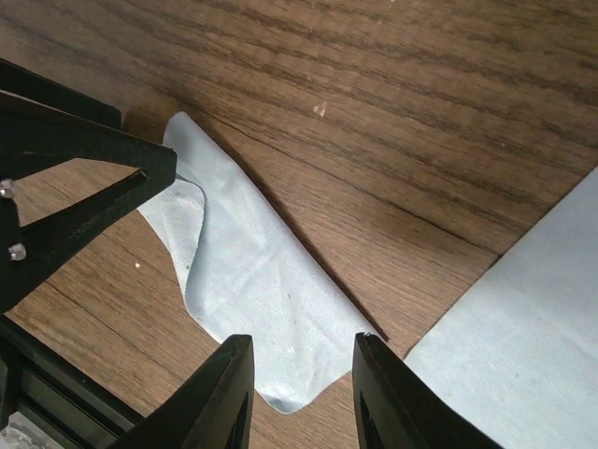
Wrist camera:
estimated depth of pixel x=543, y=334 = 13.3 cm.
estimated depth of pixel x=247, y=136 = 16.0 cm.
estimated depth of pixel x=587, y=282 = 12.6 cm.
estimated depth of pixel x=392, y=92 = 13.7 cm.
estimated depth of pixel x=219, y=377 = 7.0 cm.
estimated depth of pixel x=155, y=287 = 19.5 cm.
